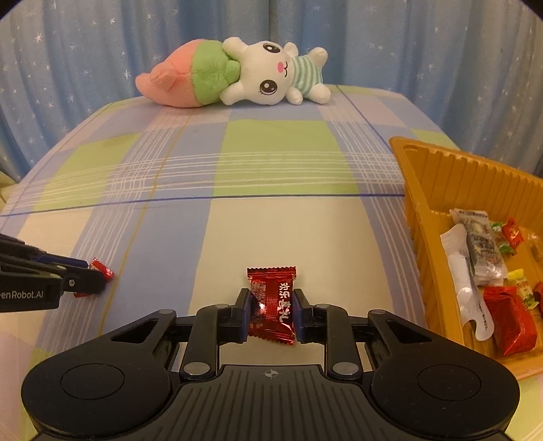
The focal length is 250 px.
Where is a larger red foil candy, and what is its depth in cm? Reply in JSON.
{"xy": [273, 305], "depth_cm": 13.9}
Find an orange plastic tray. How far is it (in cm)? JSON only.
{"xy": [417, 204], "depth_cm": 14.0}
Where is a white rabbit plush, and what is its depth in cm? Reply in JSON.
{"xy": [275, 78], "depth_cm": 35.4}
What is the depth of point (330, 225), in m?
0.215
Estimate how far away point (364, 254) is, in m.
0.194
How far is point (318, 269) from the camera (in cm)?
18.7
